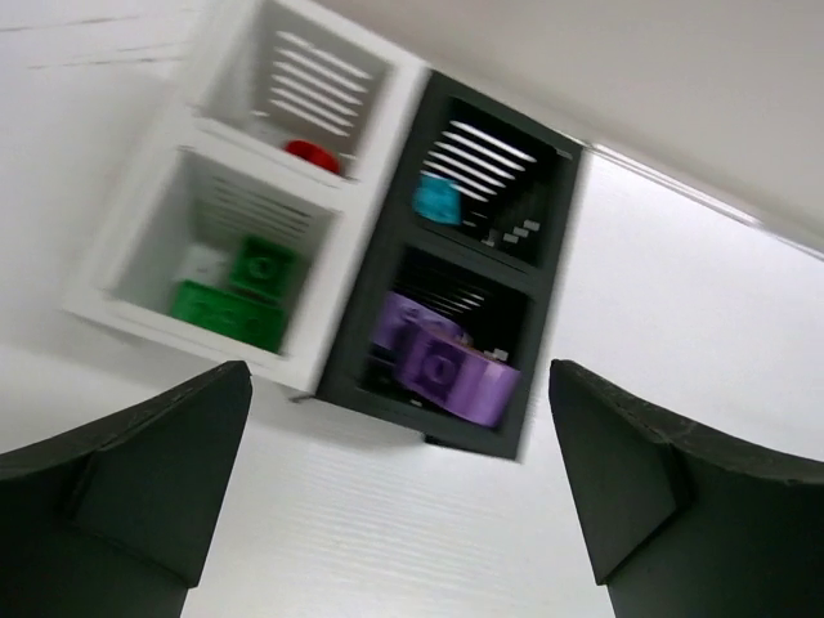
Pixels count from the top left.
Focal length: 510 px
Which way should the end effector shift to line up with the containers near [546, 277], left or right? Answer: The side of the gripper that the containers near [546, 277] is on is the right.
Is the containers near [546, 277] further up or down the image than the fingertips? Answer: The containers near [546, 277] is further up in the image.
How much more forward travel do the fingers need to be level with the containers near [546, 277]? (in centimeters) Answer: Moving straight along its axis, the tool tip reaches the level of the containers near [546, 277] after 10.7 centimeters.
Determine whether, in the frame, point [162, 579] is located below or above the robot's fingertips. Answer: Point [162, 579] appears below the robot's fingertips in the frame.
